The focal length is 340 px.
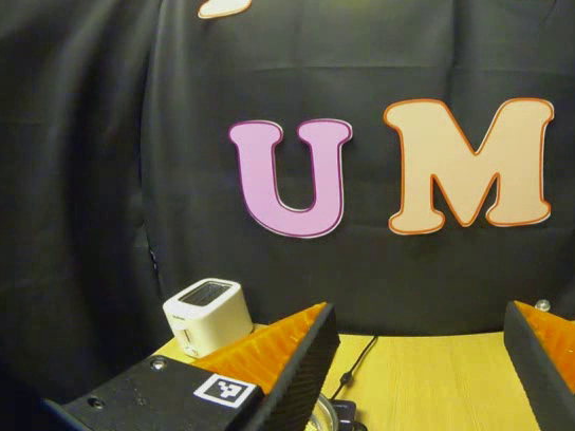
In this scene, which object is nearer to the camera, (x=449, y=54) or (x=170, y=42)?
(x=449, y=54)

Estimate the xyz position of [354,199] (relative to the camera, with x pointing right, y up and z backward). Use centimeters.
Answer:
(14.1, 3.9, -70.3)

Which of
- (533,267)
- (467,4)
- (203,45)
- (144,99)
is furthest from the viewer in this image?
(144,99)

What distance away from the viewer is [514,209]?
0.562 m

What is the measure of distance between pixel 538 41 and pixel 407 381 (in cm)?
86.0

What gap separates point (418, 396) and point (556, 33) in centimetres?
90.5

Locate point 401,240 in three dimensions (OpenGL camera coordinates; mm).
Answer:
(237, -63, -690)

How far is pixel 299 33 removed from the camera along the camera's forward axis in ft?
2.202

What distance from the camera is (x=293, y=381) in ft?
0.327

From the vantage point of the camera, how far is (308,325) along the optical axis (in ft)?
0.460

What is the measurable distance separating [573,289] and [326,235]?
2.002ft

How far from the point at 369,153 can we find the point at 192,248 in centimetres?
58.0

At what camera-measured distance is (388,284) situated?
28.85 inches

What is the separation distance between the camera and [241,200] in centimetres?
83.7

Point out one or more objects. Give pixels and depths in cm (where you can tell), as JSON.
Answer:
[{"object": "desk", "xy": [441, 428]}, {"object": "toaster", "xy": [207, 316], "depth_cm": 71.2}]

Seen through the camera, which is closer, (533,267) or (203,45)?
(533,267)

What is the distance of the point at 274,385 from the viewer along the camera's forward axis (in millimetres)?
94

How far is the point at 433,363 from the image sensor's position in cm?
63.7
